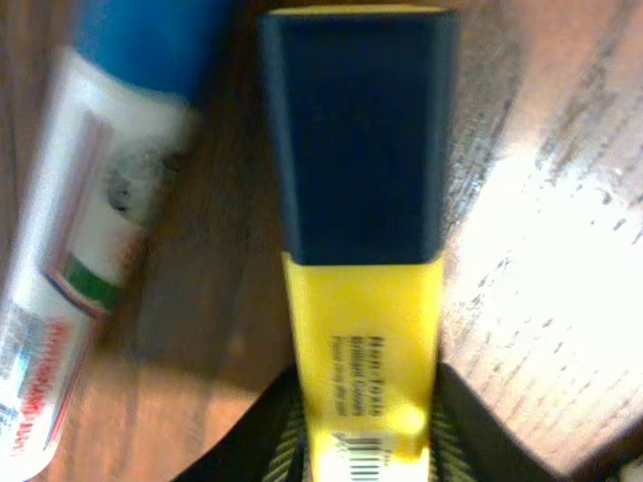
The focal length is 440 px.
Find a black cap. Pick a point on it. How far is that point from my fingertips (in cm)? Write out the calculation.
Where the fingertips would meet: at (370, 398), depth ≈ 9.5 cm
Black cap: at (358, 66), depth ≈ 5.3 cm
Ahead = object depth − fingertip depth = 5.3 − 9.5 = -4.2 cm
Right of the fingertips ≈ -0.1 cm
Down from the fingertips ≈ -5.6 cm
Distance = √(ahead² + right² + down²) = √((-4.2)² + (-0.1)² + (-5.6)²) = 7.0 cm
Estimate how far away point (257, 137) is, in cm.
7.1
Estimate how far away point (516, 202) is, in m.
0.077
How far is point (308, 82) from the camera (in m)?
0.054
